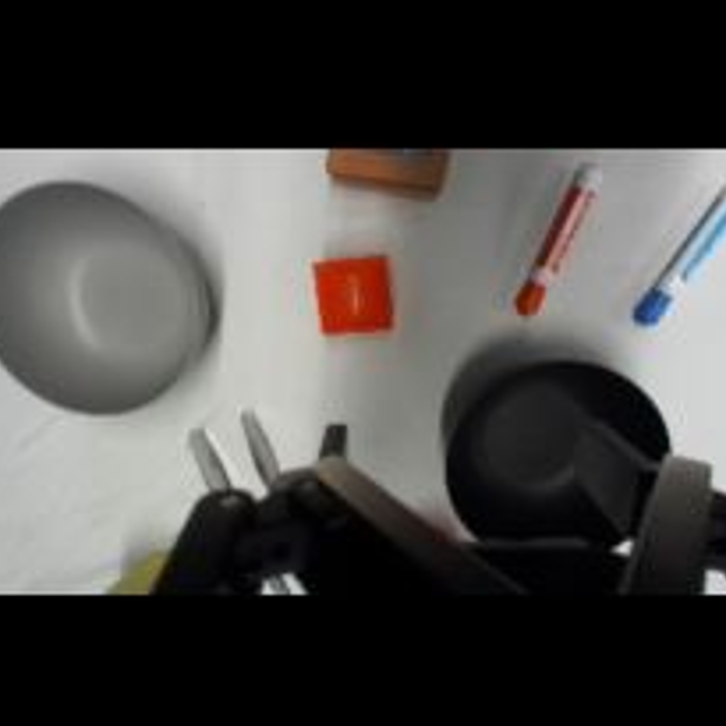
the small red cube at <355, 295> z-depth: 32.7 centimetres.
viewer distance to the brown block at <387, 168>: 32.1 centimetres.
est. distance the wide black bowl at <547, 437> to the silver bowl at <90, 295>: 43.0 centimetres.
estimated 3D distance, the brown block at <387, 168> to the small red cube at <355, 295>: 9.6 centimetres.
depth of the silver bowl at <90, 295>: 38.9 centimetres.
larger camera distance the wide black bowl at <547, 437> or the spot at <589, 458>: The wide black bowl at <547, 437>.
